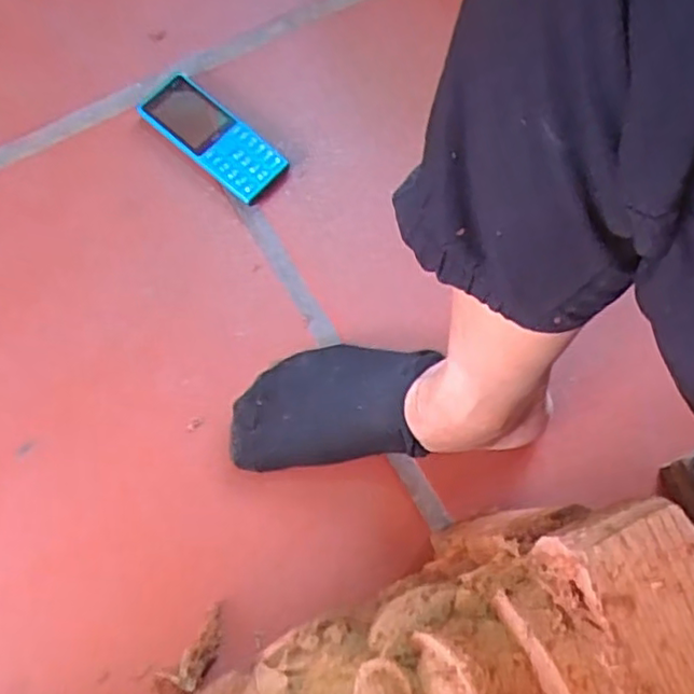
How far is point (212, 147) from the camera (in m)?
0.582
